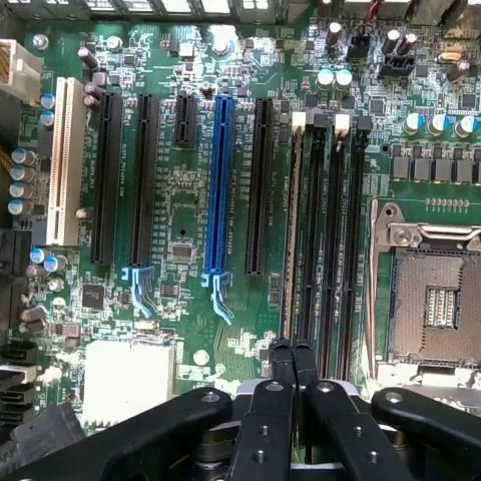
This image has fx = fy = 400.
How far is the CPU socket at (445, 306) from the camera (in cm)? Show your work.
Actual size: about 7.2 cm
Edges: (444, 367), (447, 224)
Apparent size = sqrt((447 - 444)^2 + (367 - 224)^2) = 143 px
Distance from the camera = focal length * actual size / apparent size = 400 * 7.2 / 143 = 20.1 cm
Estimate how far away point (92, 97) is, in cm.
20.2
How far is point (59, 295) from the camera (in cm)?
21.4
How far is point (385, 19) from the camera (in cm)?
20.1
